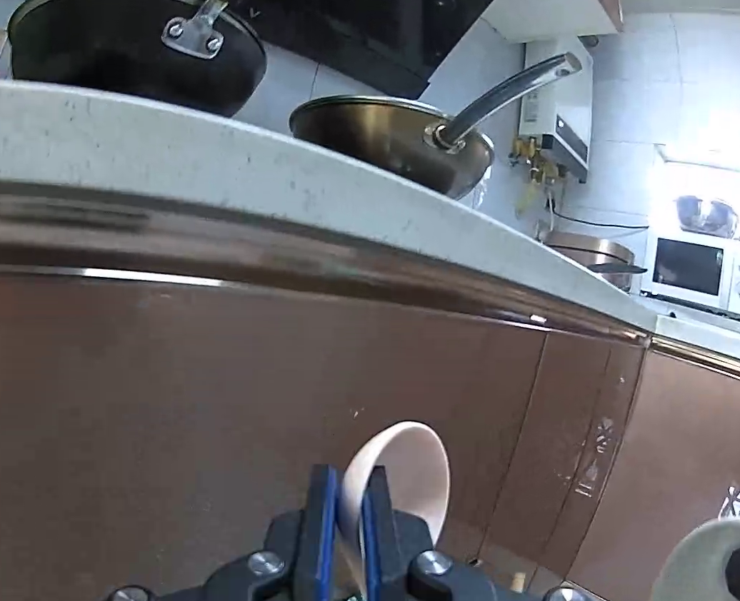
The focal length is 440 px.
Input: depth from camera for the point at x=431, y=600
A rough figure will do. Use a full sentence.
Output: The distance between the lens and the point at x=431, y=600 is 6 cm.
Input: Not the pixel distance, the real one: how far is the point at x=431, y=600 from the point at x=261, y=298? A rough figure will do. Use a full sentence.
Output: The estimated distance from the point at x=261, y=298 to the point at x=431, y=600 is 19 cm.
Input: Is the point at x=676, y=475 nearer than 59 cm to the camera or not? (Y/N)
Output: N
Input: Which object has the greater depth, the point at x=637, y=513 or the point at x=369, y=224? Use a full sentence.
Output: In this photo, of the point at x=637, y=513 and the point at x=369, y=224, the more distant one is the point at x=637, y=513.
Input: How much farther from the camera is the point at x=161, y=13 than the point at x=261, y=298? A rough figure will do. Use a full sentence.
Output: How much farther the point at x=161, y=13 is than the point at x=261, y=298 from the camera: 7 cm.
